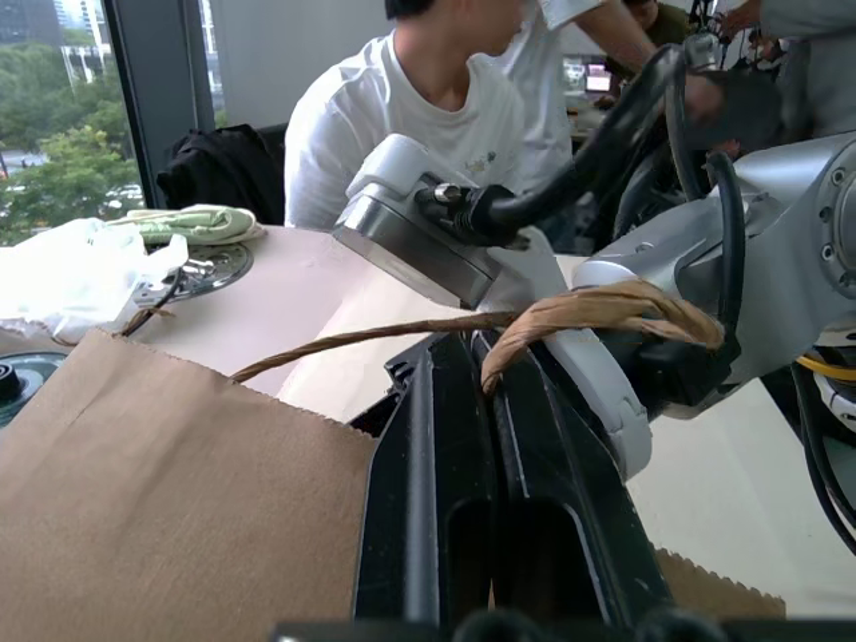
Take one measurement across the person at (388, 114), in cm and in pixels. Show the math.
Physical size ~ 39.3 cm
Edge pixels: (292, 114), (524, 114)
Size in the image = 524 - 292 = 232 px
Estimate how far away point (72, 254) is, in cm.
48.3
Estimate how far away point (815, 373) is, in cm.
23.8
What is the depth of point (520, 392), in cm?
7.1
